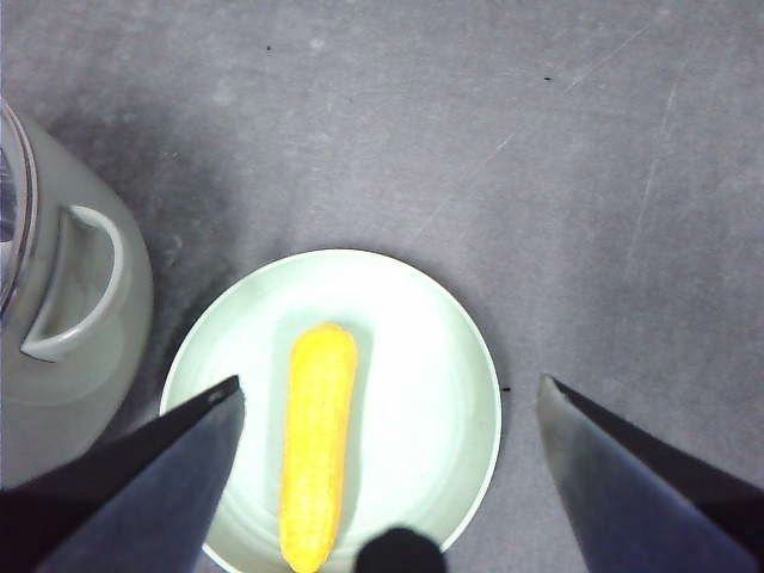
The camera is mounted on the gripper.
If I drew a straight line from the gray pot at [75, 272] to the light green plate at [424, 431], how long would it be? 8.3 in
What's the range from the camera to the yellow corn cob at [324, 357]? 12.3 in
